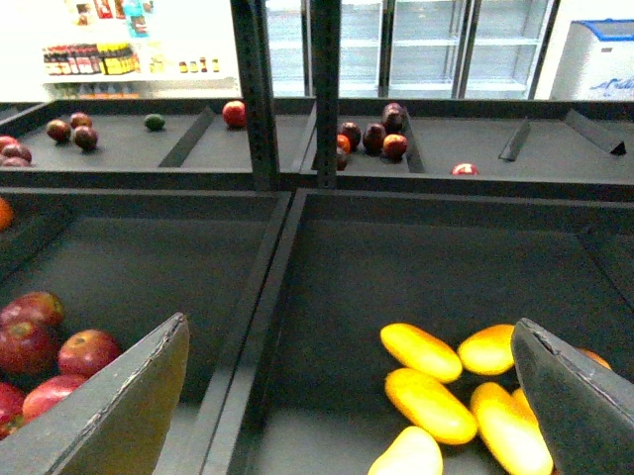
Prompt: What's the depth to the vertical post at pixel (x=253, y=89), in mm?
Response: 768

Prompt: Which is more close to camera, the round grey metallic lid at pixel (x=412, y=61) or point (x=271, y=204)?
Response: round grey metallic lid not visible

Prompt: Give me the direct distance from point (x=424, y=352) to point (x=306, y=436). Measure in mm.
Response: 190

